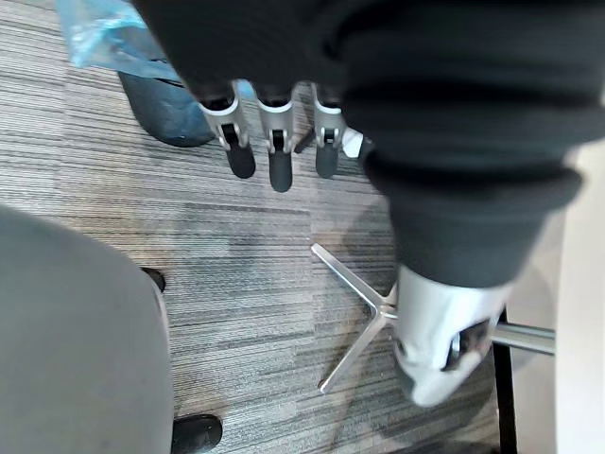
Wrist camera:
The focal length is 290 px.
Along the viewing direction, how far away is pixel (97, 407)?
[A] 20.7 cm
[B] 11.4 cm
B

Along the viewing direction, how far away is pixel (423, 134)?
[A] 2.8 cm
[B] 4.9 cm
B

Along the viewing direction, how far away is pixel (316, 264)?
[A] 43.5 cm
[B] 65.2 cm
B

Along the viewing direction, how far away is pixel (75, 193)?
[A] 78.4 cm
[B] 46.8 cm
B

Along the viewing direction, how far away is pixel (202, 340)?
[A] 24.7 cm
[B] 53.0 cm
B

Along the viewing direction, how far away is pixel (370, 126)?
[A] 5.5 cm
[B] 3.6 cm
A

